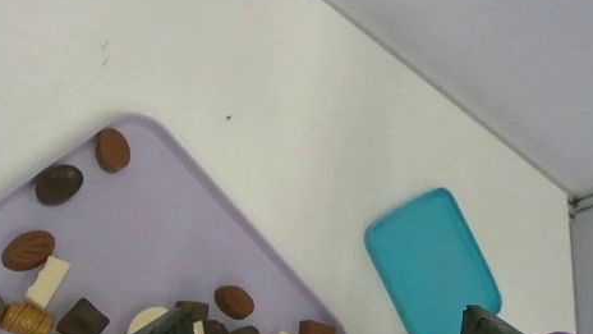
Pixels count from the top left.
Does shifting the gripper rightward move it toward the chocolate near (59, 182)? no
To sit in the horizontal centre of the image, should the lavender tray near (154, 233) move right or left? right
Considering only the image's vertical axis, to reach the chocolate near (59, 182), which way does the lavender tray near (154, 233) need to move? up
